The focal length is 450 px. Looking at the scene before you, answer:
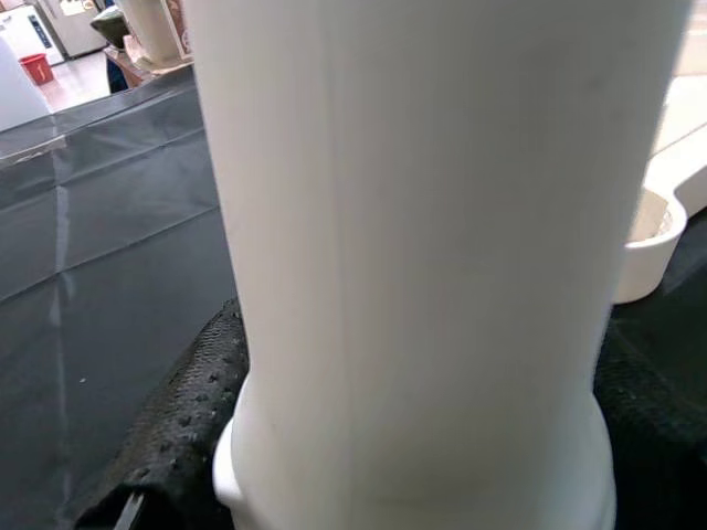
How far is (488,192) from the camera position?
47 millimetres

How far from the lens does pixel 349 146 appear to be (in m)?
0.045

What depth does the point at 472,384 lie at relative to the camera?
0.057 m

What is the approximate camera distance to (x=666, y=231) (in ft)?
0.678

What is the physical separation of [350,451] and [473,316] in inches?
1.02

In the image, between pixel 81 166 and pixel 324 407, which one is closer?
pixel 324 407

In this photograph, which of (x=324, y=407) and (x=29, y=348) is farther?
(x=29, y=348)

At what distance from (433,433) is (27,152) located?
0.690 m

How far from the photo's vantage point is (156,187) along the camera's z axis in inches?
17.21

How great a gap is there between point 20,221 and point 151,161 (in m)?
0.138

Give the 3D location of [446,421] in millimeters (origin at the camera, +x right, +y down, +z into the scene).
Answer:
(11, 21, 59)

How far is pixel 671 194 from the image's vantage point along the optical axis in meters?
0.220

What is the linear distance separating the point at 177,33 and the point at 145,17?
58 millimetres

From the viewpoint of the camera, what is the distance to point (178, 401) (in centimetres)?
6.0

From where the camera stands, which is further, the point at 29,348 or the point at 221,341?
the point at 29,348

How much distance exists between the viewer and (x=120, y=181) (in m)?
0.461

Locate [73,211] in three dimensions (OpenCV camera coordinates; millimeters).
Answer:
(-281, -50, 429)

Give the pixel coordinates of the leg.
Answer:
(421, 276)
